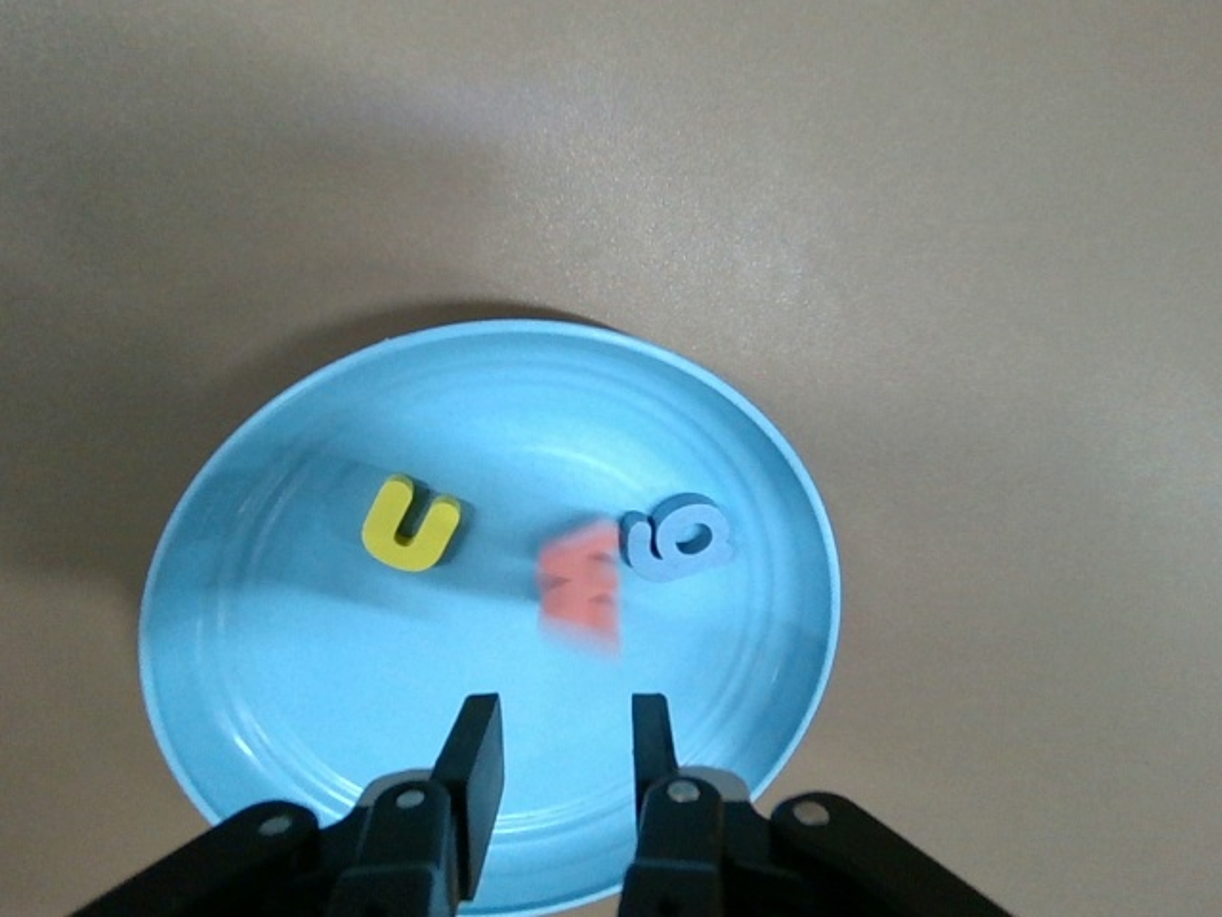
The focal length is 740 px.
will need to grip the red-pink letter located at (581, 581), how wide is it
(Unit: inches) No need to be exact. Approx. 1 inch.
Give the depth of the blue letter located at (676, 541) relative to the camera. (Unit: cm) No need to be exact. Approx. 23 centimetres.
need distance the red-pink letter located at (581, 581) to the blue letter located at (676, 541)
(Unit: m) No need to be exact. Approx. 0.03 metres.
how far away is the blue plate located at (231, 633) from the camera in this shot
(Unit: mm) Approx. 205 millimetres.
